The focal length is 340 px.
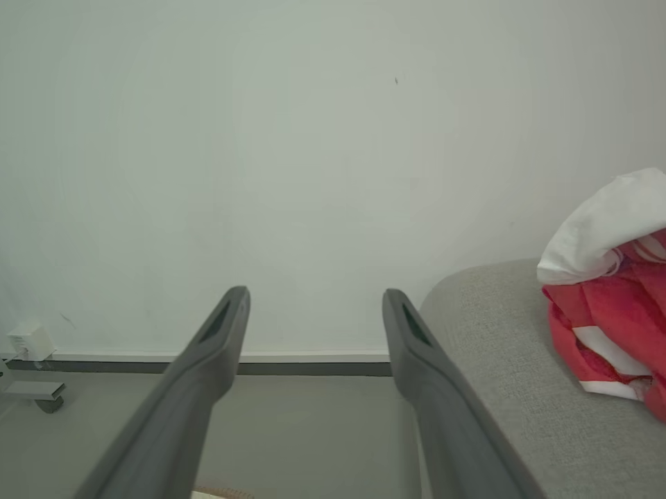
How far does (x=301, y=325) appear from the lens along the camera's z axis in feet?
2.454

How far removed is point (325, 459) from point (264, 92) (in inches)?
26.06

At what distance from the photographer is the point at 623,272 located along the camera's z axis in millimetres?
267

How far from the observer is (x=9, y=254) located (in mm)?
790

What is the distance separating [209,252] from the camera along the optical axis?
2.313ft

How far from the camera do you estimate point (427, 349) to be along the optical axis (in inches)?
3.26

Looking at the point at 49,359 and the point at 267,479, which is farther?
the point at 49,359

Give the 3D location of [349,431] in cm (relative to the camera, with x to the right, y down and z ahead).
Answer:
(3.2, 36.4, 64.6)

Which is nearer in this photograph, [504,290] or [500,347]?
[500,347]

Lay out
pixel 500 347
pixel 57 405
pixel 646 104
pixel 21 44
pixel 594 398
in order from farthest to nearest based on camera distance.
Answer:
pixel 57 405
pixel 21 44
pixel 646 104
pixel 500 347
pixel 594 398

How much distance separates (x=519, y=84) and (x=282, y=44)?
0.365m

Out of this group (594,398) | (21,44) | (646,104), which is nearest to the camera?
(594,398)

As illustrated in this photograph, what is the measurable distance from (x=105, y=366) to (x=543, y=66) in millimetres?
1169

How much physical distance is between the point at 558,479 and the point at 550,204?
48.4cm

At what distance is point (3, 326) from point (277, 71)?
3.504 feet

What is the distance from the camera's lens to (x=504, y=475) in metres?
0.054

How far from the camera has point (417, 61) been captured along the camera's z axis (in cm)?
52.8

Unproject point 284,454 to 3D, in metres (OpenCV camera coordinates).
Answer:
(-0.097, 0.398, 0.616)

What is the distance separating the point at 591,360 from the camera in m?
0.258

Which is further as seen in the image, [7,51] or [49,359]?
[49,359]

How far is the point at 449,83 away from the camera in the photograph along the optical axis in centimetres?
53.3

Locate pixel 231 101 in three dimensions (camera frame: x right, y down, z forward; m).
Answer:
(-0.176, -0.252, 0.586)

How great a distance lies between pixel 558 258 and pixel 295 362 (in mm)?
627
